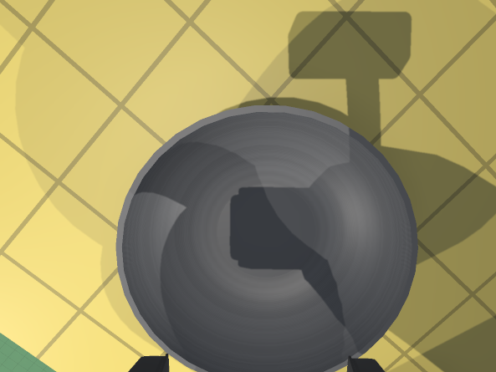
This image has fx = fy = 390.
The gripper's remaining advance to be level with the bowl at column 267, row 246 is 12.2 centimetres.
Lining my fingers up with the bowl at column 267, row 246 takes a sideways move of 0.4 centimetres right.
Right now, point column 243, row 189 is 12.5 centimetres from the gripper tips.
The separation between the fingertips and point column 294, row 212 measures 12.5 centimetres.
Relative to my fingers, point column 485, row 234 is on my right.
